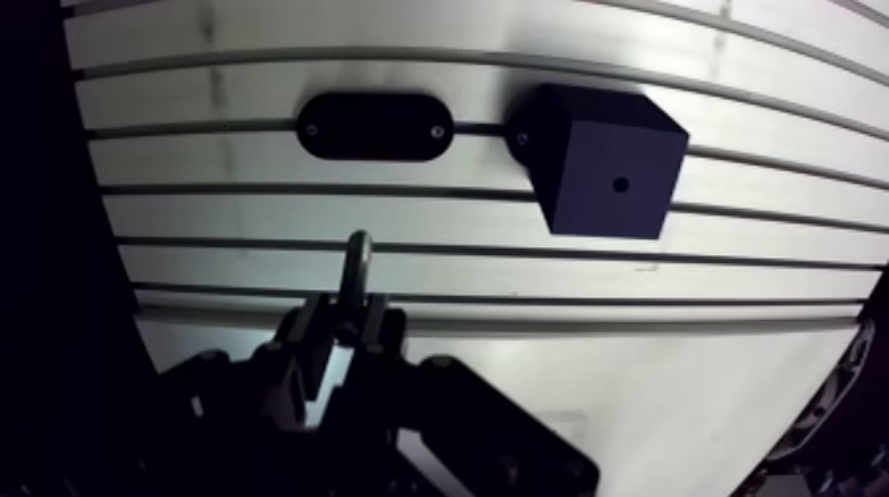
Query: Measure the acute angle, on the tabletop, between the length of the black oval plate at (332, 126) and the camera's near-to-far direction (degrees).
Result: 84
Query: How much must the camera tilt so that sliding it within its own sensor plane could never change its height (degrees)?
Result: 33
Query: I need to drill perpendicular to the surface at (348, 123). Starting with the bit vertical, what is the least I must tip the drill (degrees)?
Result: 23
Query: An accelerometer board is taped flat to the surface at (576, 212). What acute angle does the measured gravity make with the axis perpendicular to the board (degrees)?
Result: 2
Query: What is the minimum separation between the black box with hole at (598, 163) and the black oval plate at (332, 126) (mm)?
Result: 37
